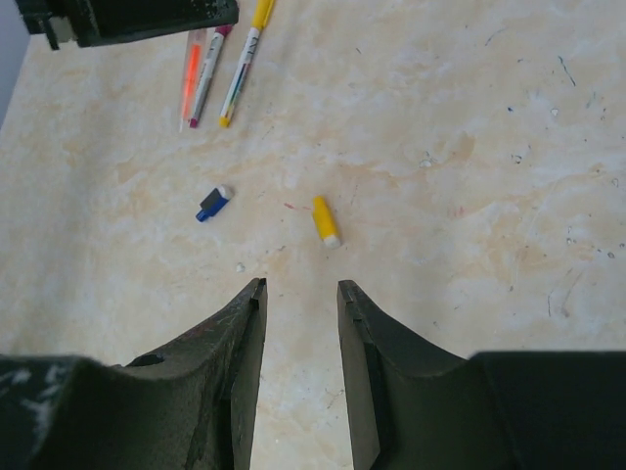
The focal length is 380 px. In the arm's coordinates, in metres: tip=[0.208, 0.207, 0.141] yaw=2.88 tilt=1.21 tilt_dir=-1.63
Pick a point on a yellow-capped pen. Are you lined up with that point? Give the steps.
Yellow-capped pen: pixel (323, 215)
Going straight down, the gripper lands at: (393, 316)
Error right in the picture: about -0.045 m
Error up in the picture: about 0.074 m
Picture right, in the arm's axes = (cos(yaw), sin(yaw)) = (cos(2.88), sin(2.88)) = (-0.966, 0.259)
Picture up, in the arm's axes = (-sin(yaw), cos(yaw)) = (-0.259, -0.966)
Move = error right * picture right + error up * picture up = -0.045 * (-0.966, 0.259) + 0.074 * (-0.259, -0.966) = (0.024, -0.083) m
New position = tip + move = (0.208, 0.207) + (0.024, -0.083) = (0.232, 0.124) m
Length of the move = sqrt(0.024^2 + (-0.083)^2) = 0.086 m
Lined up (within 0.02 m)? 0.086 >= 0.02, so no
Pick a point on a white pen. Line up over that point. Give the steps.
White pen: pixel (201, 103)
Going straight down, the gripper lands at: (393, 316)
Error right in the picture: about -0.178 m
Error up in the picture: about 0.214 m
Picture right, in the arm's axes = (cos(yaw), sin(yaw)) = (cos(2.88), sin(2.88)) = (-0.966, 0.259)
Picture up, in the arm's axes = (-sin(yaw), cos(yaw)) = (-0.259, -0.966)
Move = error right * picture right + error up * picture up = -0.178 * (-0.966, 0.259) + 0.214 * (-0.259, -0.966) = (0.117, -0.253) m
New position = tip + move = (0.208, 0.207) + (0.117, -0.253) = (0.325, -0.046) m
Length of the move = sqrt(0.117^2 + (-0.253)^2) = 0.279 m
Already lined up (within 0.02 m)? 0.279 >= 0.02, so no
